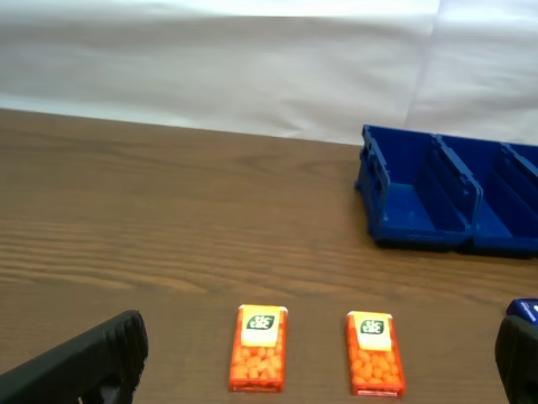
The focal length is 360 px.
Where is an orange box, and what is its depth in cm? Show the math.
Pixel: (374, 359)
Opposite edges: (348, 356), (398, 351)
Apparent size = √((398 − 348)² + (356 − 351)²) = 50 px
Real size ≈ 3.8 cm
Depth = focal length × real size ÷ apparent size = 360 × 3.8 ÷ 50 = 27.4 cm
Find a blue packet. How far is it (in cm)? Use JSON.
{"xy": [537, 310], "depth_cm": 31.0}
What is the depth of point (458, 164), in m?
0.406
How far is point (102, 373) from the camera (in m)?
0.084
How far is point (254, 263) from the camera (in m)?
0.351
